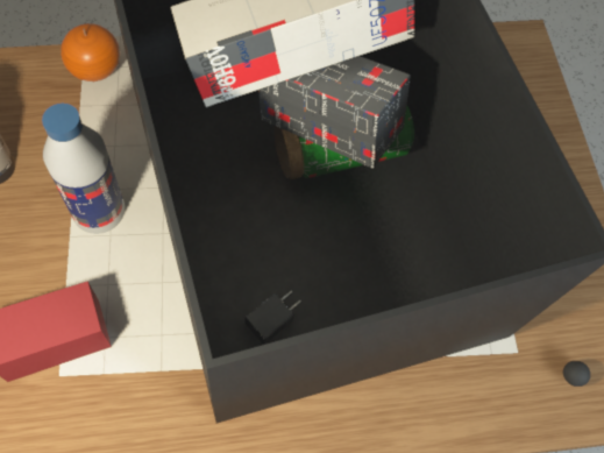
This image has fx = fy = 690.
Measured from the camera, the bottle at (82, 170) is 59.6cm away.
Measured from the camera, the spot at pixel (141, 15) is 69.7cm away.
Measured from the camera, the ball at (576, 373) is 66.7cm away.
